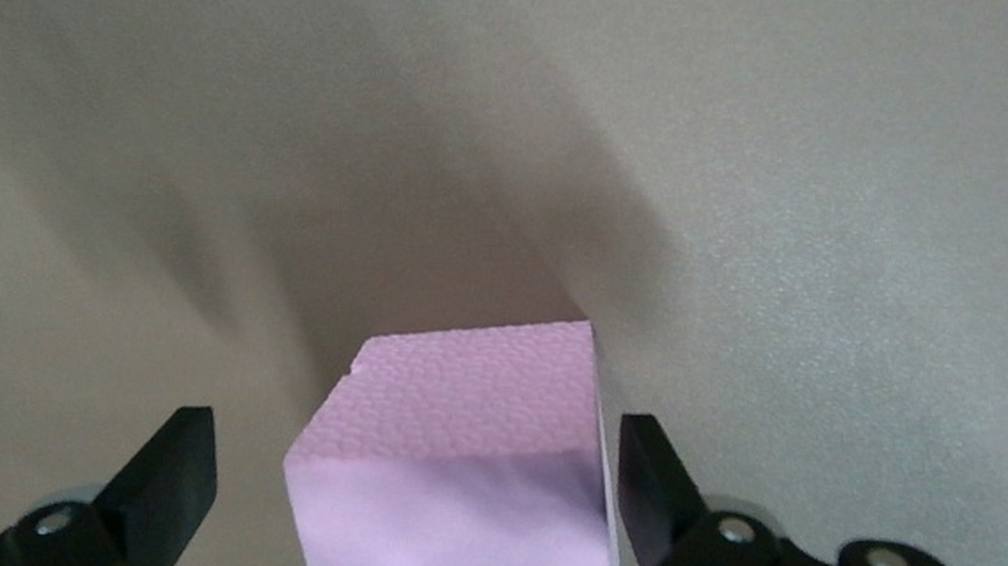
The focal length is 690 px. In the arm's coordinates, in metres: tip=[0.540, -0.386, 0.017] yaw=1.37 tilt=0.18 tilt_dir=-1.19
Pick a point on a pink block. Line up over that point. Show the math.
Pink block: pixel (456, 465)
Going straight down, the gripper lands at: (418, 448)
Offset right in the picture ≈ 0.015 m
Offset up in the picture ≈ 0.018 m (measured parallel to the ground, though from here the point appears below the landing spot)
Picture right, in the arm's axes = (cos(yaw), sin(yaw)) = (cos(1.37), sin(1.37)) = (0.199, 0.980)
Picture up, in the arm's axes = (-sin(yaw), cos(yaw)) = (-0.980, 0.199)
Move = offset right × picture right + offset up × picture up = 0.015 × (0.199, 0.980) + 0.018 × (-0.980, 0.199) = (-0.015, 0.018) m
Goal = tip + move = (0.540, -0.386) + (-0.015, 0.018) = (0.525, -0.368) m
Distance to move = √((-0.015)² + 0.018²) = 0.023 m
Lined up to begin with (within 0.02 m)? 0.023 ≥ 0.02, so no
